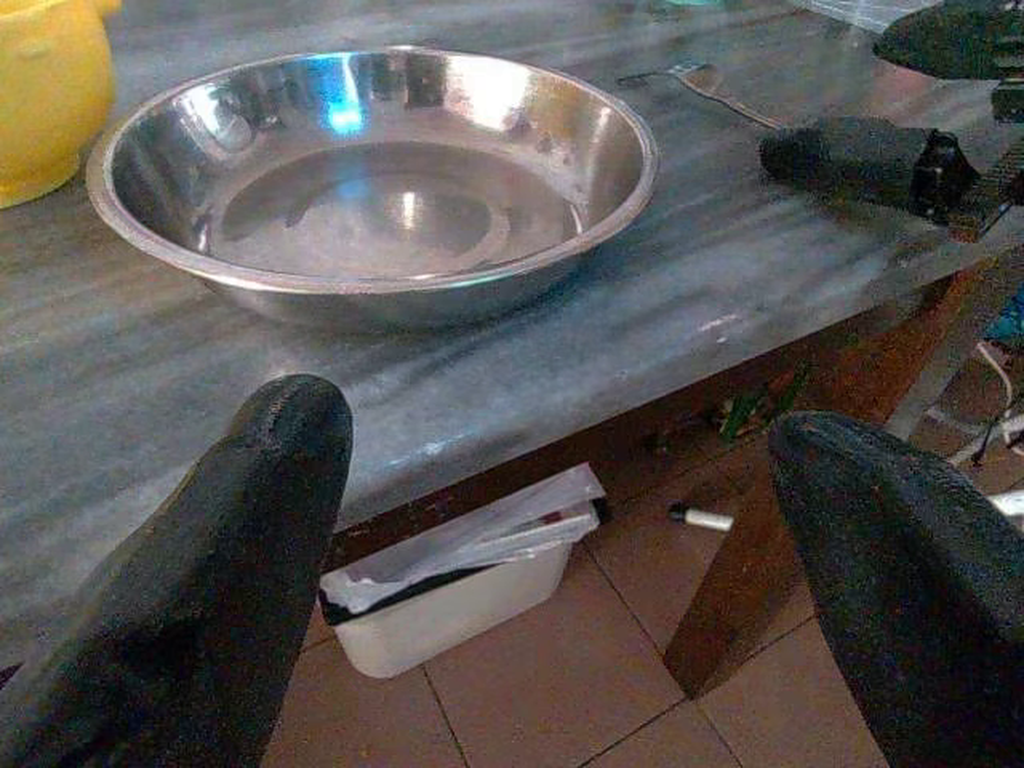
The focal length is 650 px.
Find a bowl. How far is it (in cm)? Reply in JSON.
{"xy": [372, 168], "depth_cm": 23.7}
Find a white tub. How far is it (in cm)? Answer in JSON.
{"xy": [456, 589], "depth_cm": 67.4}
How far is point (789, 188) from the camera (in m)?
0.252
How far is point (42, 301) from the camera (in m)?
0.181
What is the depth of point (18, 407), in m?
0.152
